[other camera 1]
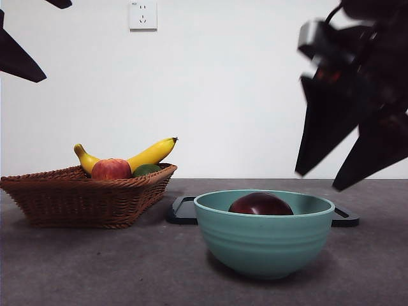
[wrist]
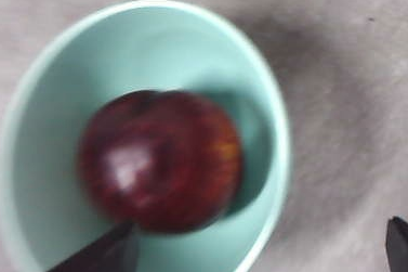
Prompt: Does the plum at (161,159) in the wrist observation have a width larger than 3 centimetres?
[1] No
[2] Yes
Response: 2

